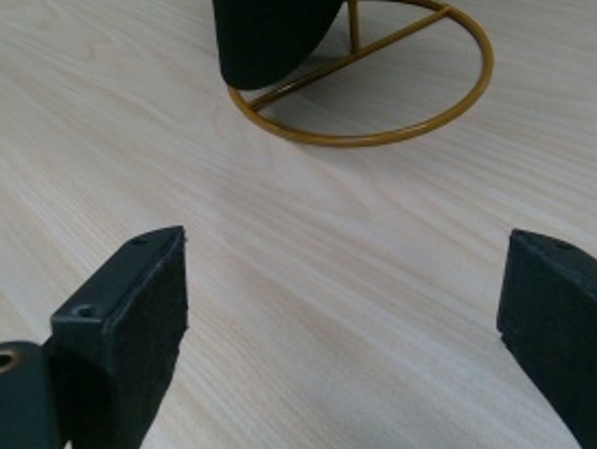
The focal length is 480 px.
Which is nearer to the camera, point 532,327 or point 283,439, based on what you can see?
point 532,327

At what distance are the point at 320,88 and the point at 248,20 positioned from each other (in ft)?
0.320

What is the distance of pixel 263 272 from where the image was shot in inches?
7.96

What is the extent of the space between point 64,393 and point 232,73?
175 mm

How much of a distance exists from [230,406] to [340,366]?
0.041 meters

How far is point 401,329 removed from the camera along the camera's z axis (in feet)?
0.587

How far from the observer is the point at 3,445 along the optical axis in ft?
0.159

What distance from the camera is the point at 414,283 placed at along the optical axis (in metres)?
0.191

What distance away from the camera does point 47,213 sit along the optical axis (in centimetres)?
24.0

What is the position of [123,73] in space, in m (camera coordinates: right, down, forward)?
(-0.117, -0.101, 0.315)

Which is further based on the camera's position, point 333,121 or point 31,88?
point 31,88

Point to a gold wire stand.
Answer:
(480,66)

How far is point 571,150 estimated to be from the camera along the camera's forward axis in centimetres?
22.5

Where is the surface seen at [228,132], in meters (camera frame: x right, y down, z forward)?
(-0.039, -0.051, 0.263)

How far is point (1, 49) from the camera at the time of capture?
0.359 meters

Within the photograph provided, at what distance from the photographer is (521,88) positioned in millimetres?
257

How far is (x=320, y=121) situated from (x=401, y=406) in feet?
0.507

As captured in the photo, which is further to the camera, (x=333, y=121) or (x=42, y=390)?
(x=333, y=121)
